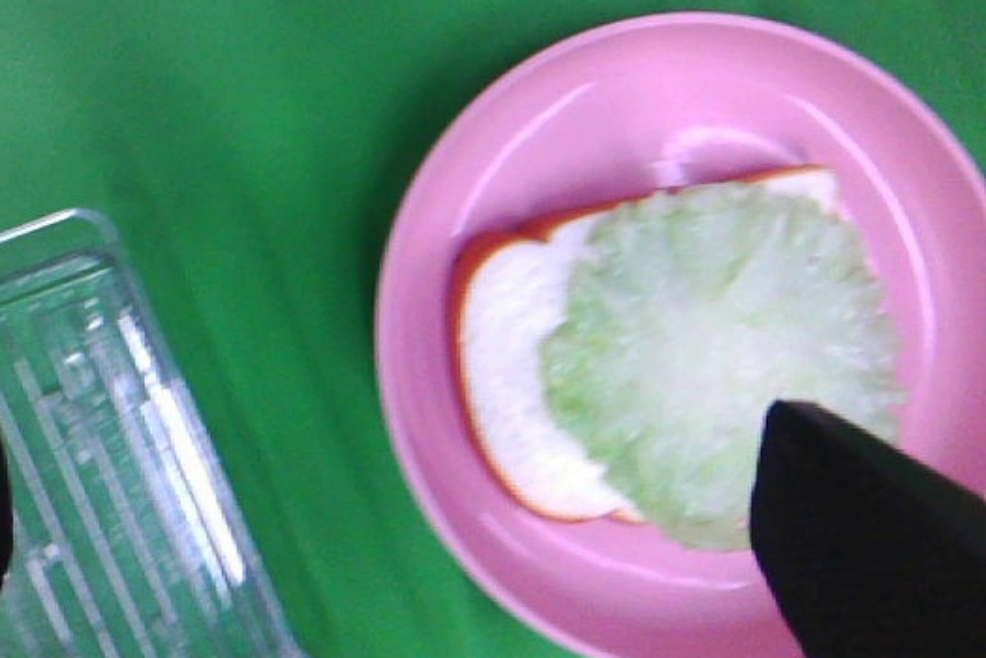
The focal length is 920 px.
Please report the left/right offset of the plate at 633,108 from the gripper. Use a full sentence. The left/right displacement of the plate at 633,108 relative to the tool tip is 0.087 metres to the right.
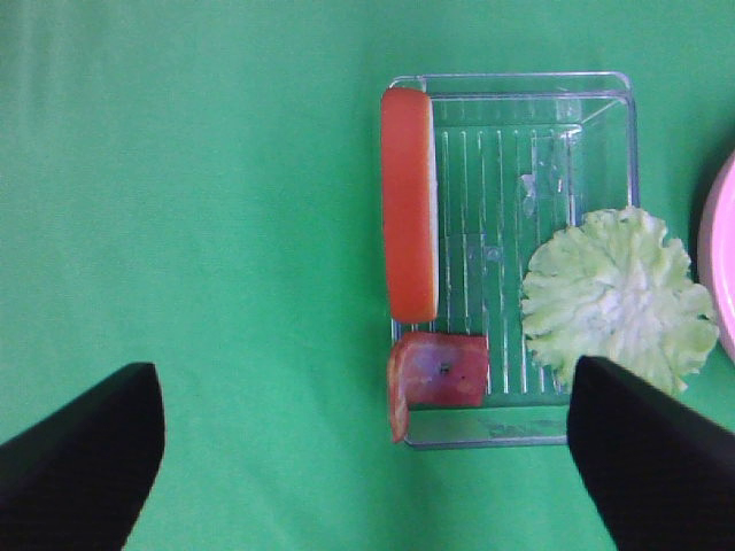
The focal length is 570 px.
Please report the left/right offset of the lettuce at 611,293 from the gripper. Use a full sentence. The left/right displacement of the lettuce at 611,293 relative to the tool tip is 0.141 metres to the right.
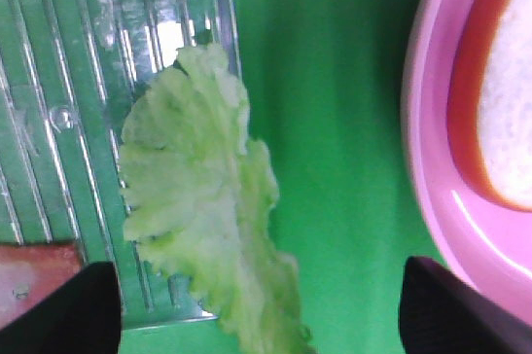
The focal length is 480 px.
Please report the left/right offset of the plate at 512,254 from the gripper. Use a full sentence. The left/right displacement of the plate at 512,254 relative to the tool tip is 0.099 metres to the right.
